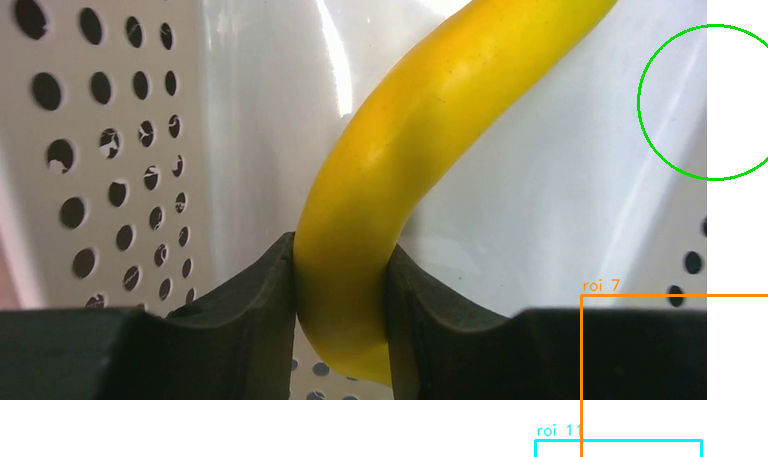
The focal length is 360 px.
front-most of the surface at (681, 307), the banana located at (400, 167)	The banana located at (400, 167)
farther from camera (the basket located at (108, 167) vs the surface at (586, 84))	The surface at (586, 84)
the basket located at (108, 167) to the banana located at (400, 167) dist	7.7cm
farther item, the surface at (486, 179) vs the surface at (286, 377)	The surface at (486, 179)
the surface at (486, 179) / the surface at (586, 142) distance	3.9cm
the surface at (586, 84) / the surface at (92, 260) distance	16.7cm
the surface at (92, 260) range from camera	9.3cm
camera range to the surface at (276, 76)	13.6cm
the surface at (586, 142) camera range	13.5cm
